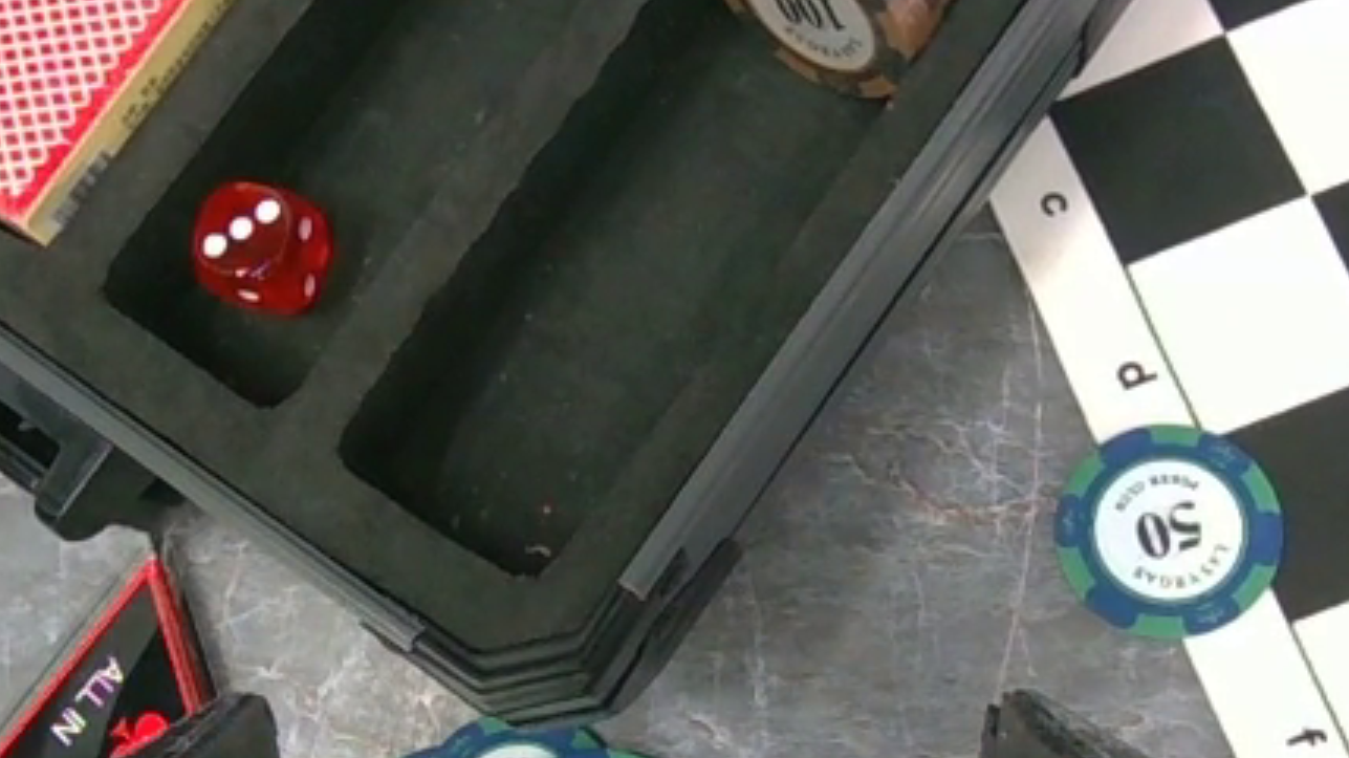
### How much jaw opening does the red die at (262, 231) require in centimetres? Just the number.
2.3

### How far is the triangular all-in marker at (124, 687) away from the red die at (262, 231) in centimetres? Just the number.
10.3

### Of the red die at (262, 231) and the triangular all-in marker at (124, 687), which sits deeper in the scene?
triangular all-in marker

